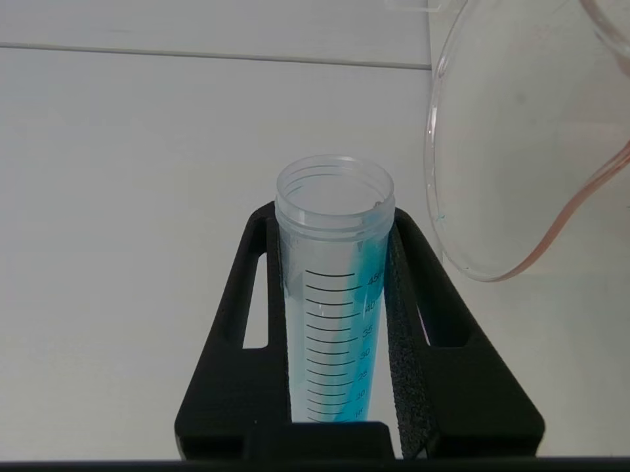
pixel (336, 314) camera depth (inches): 4.8
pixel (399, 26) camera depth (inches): 16.6
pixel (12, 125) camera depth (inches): 13.7
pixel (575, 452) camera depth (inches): 9.4
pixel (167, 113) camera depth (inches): 14.7
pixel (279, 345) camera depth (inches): 3.2
